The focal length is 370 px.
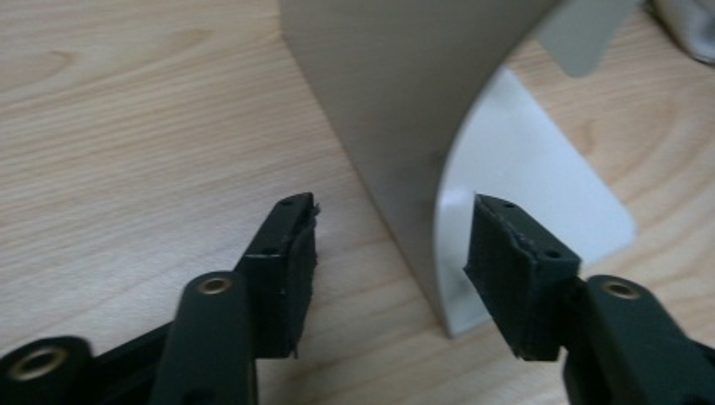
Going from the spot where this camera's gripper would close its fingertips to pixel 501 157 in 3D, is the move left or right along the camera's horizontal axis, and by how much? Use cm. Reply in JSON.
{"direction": "right", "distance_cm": 4.0}

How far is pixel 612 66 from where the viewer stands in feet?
0.564

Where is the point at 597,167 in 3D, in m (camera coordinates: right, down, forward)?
(0.094, -0.013, 0.140)

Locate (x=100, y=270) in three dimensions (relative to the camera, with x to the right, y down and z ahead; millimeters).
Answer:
(-71, 19, 101)

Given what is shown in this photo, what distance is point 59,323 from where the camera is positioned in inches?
3.68

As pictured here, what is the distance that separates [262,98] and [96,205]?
2.56 inches

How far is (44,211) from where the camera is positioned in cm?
10.7

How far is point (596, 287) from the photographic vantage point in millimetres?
62

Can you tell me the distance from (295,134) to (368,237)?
47mm

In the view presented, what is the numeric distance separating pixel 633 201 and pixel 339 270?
0.370ft

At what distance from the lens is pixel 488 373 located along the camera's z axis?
3.97 inches

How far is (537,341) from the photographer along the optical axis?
0.231 ft

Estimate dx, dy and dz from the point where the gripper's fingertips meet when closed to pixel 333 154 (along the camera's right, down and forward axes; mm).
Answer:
(-19, -23, 17)

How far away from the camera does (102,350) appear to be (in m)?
0.092

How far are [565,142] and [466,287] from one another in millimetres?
85

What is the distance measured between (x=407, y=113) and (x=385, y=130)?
0.069 feet

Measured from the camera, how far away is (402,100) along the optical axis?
82mm

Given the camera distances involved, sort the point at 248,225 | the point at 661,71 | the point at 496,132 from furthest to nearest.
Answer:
the point at 661,71, the point at 496,132, the point at 248,225

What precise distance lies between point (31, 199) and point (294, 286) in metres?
0.093

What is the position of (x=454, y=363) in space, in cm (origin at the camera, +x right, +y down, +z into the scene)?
(2.7, 4.5, 10.1)

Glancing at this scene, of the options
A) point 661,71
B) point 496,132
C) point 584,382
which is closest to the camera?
point 584,382

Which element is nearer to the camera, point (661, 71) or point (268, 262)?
point (268, 262)

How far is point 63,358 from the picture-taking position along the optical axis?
51 mm

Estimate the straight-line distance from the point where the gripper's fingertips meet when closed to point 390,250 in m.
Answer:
0.009

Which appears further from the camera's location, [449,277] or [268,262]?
[449,277]

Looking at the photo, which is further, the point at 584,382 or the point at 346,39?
the point at 346,39

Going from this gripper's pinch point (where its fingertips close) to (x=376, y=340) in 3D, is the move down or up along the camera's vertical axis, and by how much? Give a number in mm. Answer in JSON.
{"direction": "down", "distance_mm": 32}
